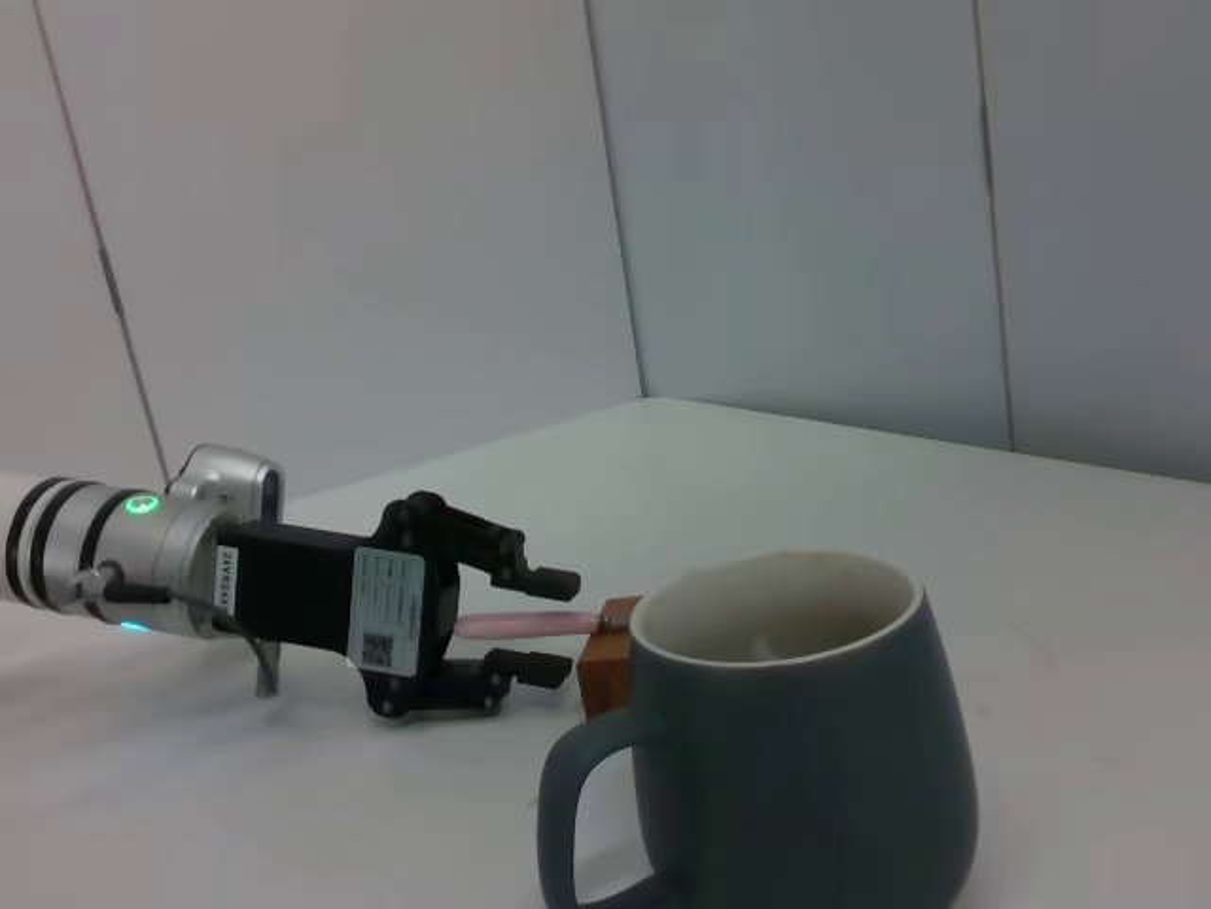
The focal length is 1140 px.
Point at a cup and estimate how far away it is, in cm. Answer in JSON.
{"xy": [791, 720], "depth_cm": 27.3}
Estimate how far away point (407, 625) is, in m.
0.454
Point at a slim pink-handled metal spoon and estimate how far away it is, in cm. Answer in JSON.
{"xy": [494, 625], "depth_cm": 45.4}
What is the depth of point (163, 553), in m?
0.469
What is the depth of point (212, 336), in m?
0.822
